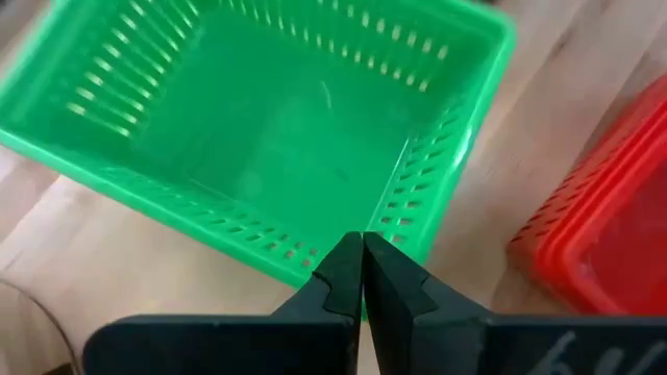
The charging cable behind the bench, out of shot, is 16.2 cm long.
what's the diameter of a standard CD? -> A standard CD is 120 mm across.
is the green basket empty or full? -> The green basket looks empty.
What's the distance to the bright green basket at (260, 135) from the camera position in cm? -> around 19.0 cm
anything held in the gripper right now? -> No, I don't see anything held between the fingers.
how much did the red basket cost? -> Can't tell from a photo.
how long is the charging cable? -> 16.2 cm
